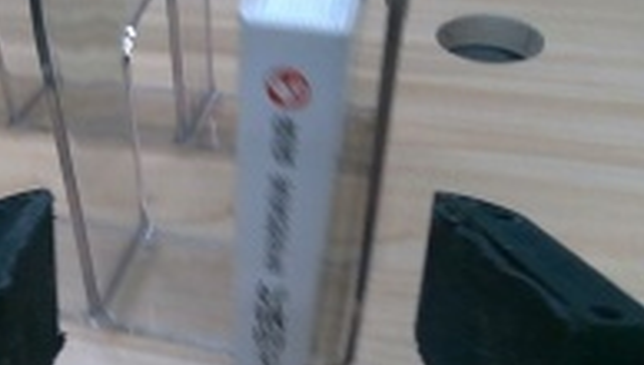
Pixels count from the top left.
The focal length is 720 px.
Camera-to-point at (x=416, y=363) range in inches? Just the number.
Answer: 8.8
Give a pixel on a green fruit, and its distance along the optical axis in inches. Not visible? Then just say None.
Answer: None
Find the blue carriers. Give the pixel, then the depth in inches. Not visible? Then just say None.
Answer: None
